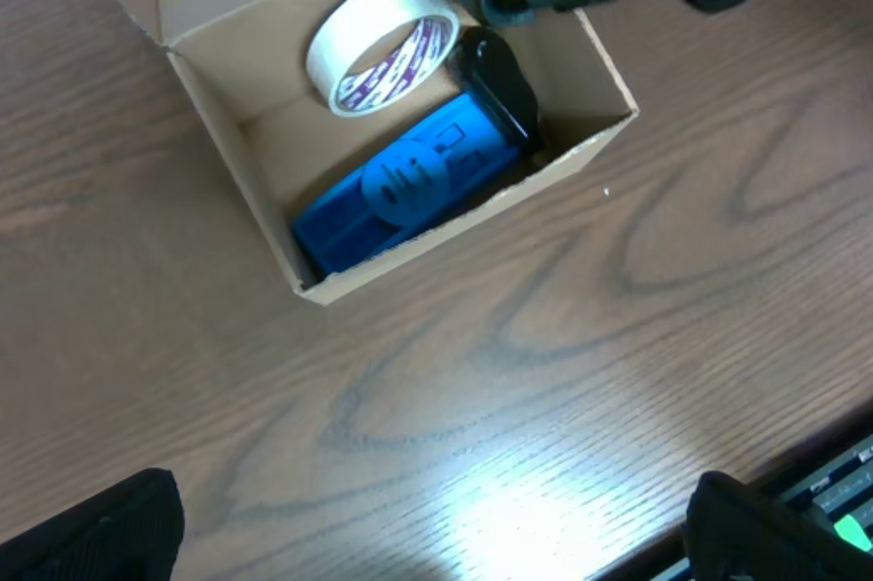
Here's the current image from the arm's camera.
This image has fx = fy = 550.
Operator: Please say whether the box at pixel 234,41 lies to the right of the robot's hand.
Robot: no
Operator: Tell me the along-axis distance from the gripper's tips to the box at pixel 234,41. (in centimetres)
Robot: ~24.6 cm
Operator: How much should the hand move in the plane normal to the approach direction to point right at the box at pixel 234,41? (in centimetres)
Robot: left: 10.1 cm; up: 7.1 cm
